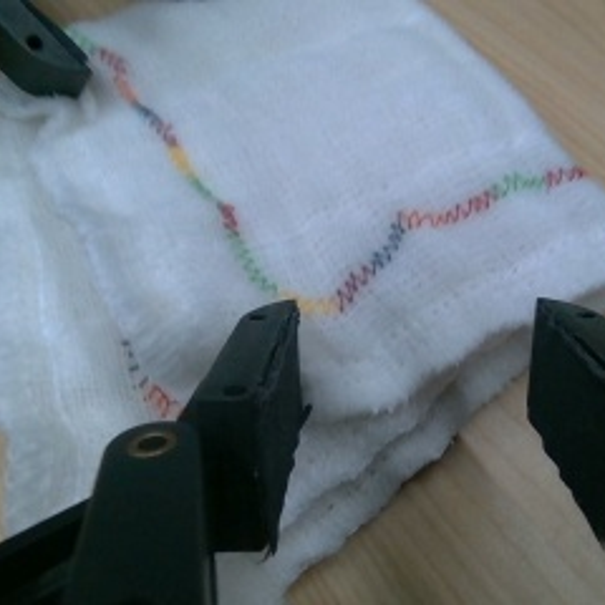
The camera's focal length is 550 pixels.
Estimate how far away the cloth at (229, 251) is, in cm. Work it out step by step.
Physical span ≈ 13.2 cm
Endpoints: (9, 442), (469, 45)
Apparent span = √((469 − 9)² + (442 − 45)²) = 608 px
Depth = focal length × physical span ÷ apparent span = 550 × 13.2 ÷ 608 = 11.9 cm
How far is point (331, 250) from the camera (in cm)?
11.9
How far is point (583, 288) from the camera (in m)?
0.103
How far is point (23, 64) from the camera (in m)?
0.124
